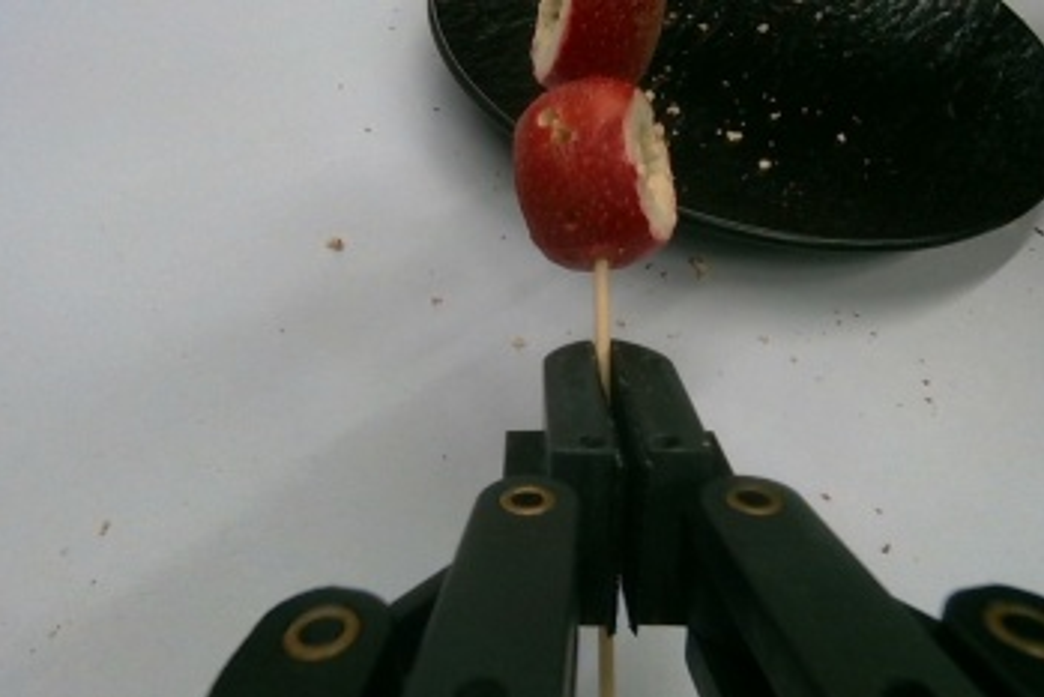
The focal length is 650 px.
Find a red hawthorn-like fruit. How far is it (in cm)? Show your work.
Location: (590, 151)
Endpoints: (573, 81), (610, 263)
Apparent span = sqrt((610 - 573)**2 + (263 - 81)**2) = 186 px
Physical span ~ 2.4 cm
Distance = focal length * physical span / apparent span = 650 * 2.4 / 186 = 8.4 cm
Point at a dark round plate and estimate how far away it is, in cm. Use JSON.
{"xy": [869, 118], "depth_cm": 20.9}
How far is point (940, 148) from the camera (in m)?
0.198
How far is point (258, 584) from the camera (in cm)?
12.1
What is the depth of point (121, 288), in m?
0.156
